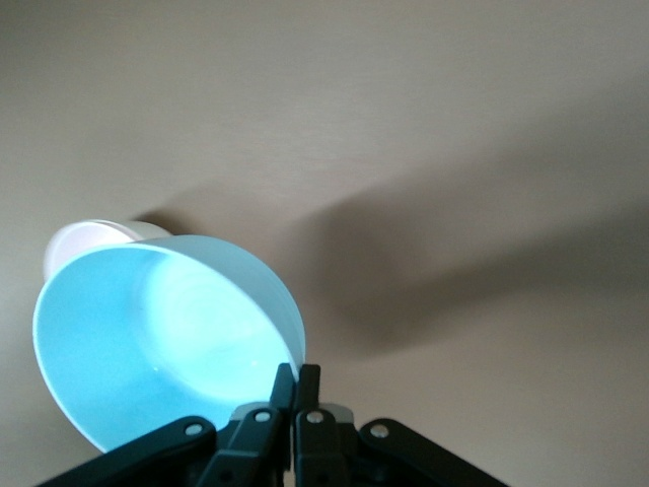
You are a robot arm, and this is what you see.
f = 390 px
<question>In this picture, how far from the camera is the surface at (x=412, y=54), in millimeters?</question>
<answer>Estimated at 245 millimeters.</answer>
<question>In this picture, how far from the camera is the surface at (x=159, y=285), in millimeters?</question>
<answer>Estimated at 192 millimeters.</answer>
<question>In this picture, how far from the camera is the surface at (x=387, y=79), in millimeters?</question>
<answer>Estimated at 253 millimeters.</answer>
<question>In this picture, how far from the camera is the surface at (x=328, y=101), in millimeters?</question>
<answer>Estimated at 268 millimeters.</answer>
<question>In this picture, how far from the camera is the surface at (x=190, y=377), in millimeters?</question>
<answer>Estimated at 201 millimeters.</answer>
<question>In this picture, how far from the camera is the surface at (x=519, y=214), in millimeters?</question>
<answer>Estimated at 249 millimeters.</answer>
